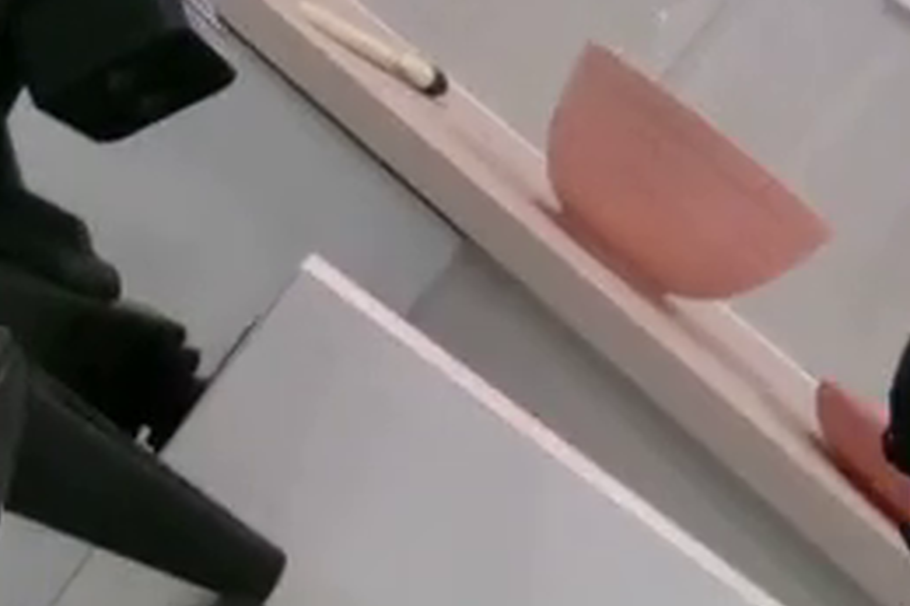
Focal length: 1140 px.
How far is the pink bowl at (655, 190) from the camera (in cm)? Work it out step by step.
Physical size ≈ 12.3 cm
Edges: (557, 110), (765, 281)
Size in pixels = √((765 - 557)² + (281 - 110)²) = 269 px
Distance from the camera = focal length · physical size / size in pixels = 1140 · 12.3 / 269 = 52.1 cm
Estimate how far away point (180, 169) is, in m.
0.52
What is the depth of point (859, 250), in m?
0.94
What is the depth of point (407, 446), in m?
0.23
